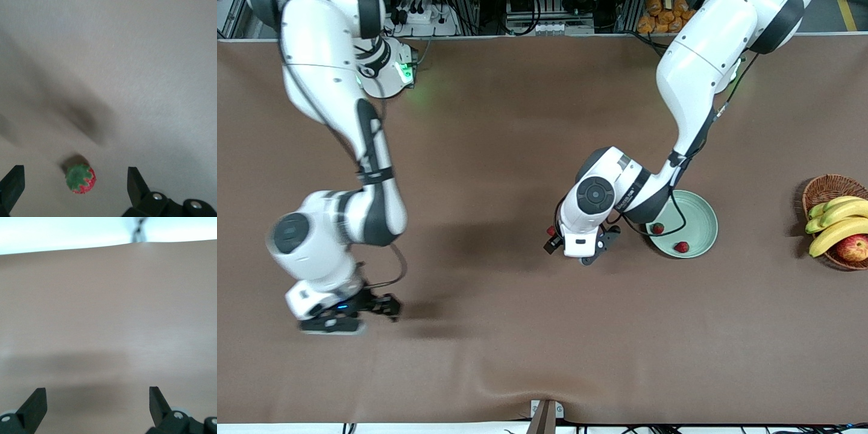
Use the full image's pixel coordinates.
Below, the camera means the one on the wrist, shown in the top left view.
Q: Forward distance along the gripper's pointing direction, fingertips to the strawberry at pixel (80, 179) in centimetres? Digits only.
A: 2
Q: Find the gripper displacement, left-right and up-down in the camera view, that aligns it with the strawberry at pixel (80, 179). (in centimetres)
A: right by 0, down by 1
